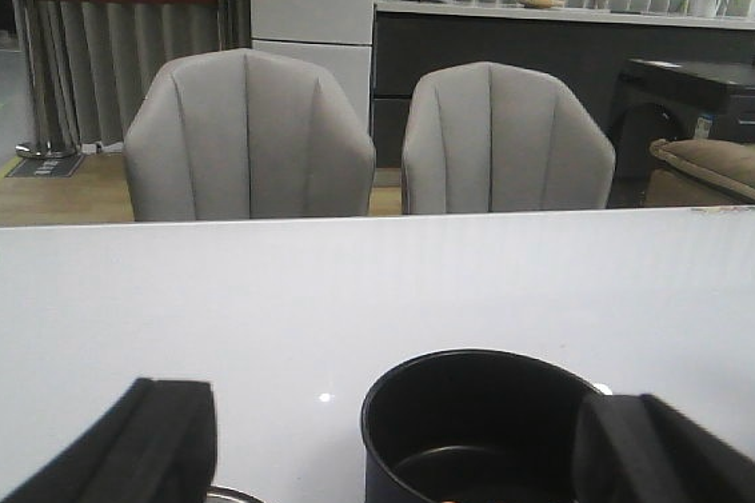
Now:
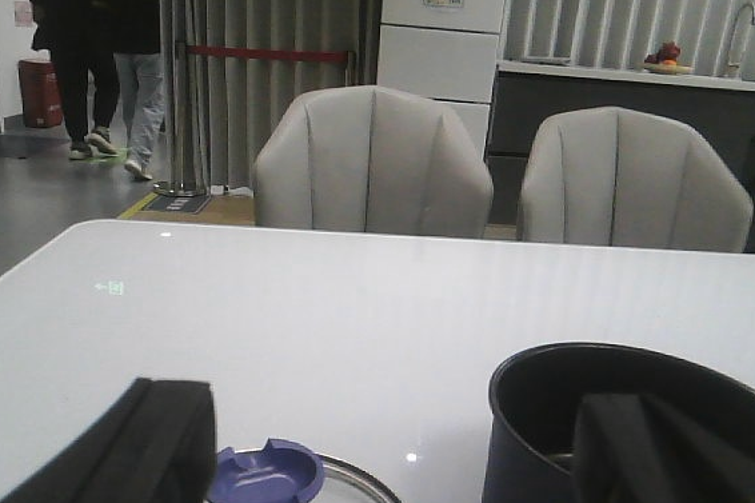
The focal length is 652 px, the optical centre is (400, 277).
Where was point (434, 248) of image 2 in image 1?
[317, 232]
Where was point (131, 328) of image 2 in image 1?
[5, 362]
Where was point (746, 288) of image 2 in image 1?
[603, 248]
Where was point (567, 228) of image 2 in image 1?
[449, 187]
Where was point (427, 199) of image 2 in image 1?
[310, 167]
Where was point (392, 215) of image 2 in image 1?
[277, 185]
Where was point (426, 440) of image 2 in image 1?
[308, 451]
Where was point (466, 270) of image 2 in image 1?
[348, 254]
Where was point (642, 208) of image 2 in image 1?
[517, 161]
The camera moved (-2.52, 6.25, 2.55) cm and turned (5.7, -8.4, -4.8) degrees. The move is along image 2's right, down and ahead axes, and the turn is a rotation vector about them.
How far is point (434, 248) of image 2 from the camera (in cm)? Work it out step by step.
Same point in image 1: (317, 232)
Lens distortion: small
With the camera's turn undone = (317, 232) rotated by (-5.7, 8.4, 4.8) degrees = (414, 294)
Parallax in y = 294 - 248 = 46 px
Pixels from centre = 294 - 277 = 17 px
Depth = (focal length * move down - pixels from centre * move ahead) / parallax = (652 * 6.25 - 17 * 2.55) / 46 = (4075 - 43.35) / 46 = 4031.65 / 46 = 87.6 cm
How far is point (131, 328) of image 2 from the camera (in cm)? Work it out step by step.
Same point in image 1: (5, 362)
Lens distortion: small
With the camera's turn undone = (5, 362) rotated by (-5.7, 8.4, 4.8) degrees = (113, 392)
Parallax in y = 392 - 328 = 64 px
Pixels from centre = 392 - 277 = 115 px
Depth = (focal length * move down - pixels from centre * move ahead) / parallax = (652 * 6.25 - 115 * 2.55) / 64 = (4075 - 293.25) / 64 = 3781.75 / 64 = 59.1 cm
